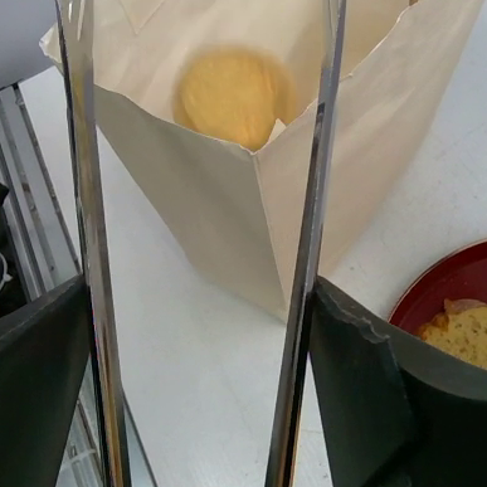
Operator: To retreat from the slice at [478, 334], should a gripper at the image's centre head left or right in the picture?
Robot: left
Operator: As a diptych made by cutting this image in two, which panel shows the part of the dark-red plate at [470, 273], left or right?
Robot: right
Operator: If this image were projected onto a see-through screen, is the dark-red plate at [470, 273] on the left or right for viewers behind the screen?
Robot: left
